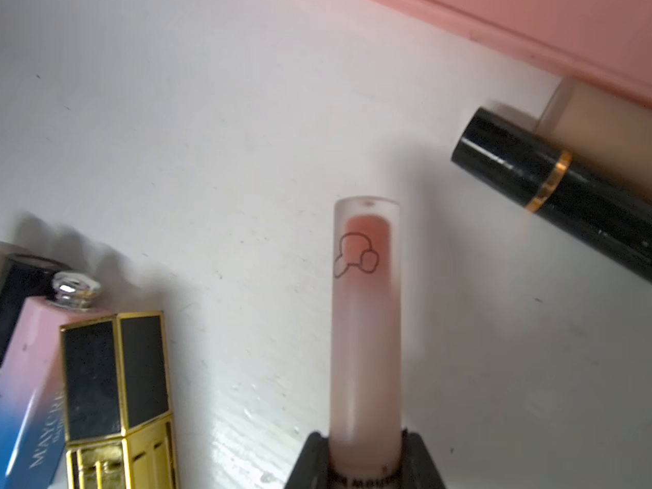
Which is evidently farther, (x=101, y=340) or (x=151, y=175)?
(x=151, y=175)

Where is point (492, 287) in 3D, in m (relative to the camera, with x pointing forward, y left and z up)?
(0.117, -0.059, -0.014)

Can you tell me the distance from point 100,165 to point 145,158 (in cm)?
2.1

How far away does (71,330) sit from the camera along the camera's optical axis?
0.417 feet

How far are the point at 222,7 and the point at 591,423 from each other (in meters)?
0.20

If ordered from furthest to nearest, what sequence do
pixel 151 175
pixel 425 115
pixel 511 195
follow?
pixel 151 175 → pixel 425 115 → pixel 511 195

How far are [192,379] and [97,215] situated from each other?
0.251ft

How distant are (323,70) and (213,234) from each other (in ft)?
0.25

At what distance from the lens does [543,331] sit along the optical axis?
0.11m

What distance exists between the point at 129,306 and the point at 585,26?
20.1 cm

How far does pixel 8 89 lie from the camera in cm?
17.6

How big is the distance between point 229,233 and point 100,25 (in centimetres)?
11.1

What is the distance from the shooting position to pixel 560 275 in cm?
11.2

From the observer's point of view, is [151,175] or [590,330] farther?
[151,175]

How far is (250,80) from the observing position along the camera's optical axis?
14.8 cm

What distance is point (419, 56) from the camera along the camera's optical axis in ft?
0.43

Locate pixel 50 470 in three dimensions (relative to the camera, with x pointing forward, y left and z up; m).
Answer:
(0.142, 0.104, -0.081)

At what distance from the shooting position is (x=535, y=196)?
10.4 cm

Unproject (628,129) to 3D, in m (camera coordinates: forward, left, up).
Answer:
(0.100, -0.095, 0.034)

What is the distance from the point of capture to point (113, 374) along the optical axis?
0.12 meters

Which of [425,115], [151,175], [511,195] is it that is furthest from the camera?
[151,175]

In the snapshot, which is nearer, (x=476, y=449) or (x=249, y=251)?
(x=476, y=449)

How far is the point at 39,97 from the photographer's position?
0.562 ft
